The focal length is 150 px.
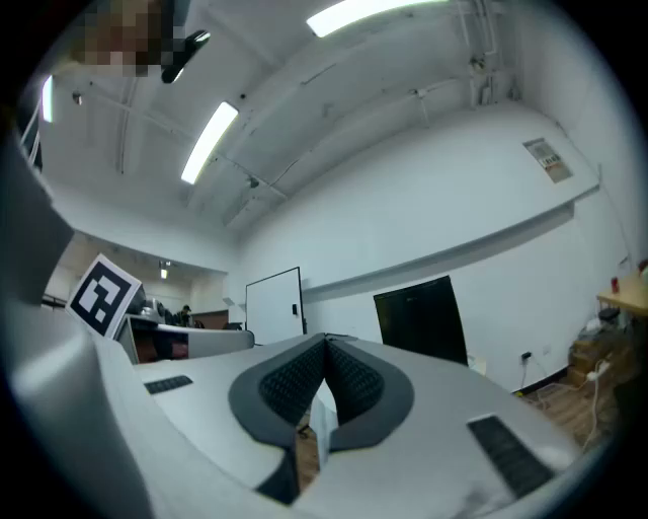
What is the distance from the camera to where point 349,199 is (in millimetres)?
1694

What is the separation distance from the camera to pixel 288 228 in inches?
88.13

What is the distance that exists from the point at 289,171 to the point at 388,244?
5.574 ft

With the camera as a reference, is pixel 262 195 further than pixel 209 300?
No

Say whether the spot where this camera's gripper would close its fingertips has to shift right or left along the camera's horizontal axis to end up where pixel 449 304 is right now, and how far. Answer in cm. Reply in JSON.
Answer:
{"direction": "right", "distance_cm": 58.3}

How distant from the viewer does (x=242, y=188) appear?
235.5cm

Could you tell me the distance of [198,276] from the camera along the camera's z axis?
412.8cm

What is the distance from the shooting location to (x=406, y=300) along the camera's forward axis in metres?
0.700

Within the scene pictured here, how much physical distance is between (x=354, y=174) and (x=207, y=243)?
300.9 centimetres

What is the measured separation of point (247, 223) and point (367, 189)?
259.2 centimetres

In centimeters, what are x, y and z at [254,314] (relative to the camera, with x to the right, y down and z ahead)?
(-101.4, 83.5, 200.1)

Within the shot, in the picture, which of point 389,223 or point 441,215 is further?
point 389,223

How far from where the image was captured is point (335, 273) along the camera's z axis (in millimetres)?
1580

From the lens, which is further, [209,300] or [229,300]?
[209,300]

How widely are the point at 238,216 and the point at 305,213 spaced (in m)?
1.633

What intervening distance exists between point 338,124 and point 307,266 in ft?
5.930

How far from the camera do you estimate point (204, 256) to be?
2.541m

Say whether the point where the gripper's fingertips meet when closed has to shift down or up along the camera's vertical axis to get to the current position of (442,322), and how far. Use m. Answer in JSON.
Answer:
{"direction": "down", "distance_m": 0.255}

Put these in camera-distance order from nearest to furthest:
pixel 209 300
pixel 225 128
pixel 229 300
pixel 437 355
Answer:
pixel 437 355
pixel 225 128
pixel 229 300
pixel 209 300

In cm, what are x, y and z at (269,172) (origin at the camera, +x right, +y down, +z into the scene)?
(-85.3, -129.1, 210.1)

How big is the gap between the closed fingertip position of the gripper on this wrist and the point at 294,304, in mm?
1582

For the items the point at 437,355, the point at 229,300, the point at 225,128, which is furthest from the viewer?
the point at 229,300

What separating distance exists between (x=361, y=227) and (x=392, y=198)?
427mm

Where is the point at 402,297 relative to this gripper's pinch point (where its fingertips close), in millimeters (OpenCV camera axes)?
(400, 155, 609)

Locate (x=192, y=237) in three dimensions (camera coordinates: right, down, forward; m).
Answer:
(-2.577, -0.370, 2.412)

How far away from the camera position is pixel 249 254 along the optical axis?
2.791 m

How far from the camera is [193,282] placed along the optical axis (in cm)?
425.1
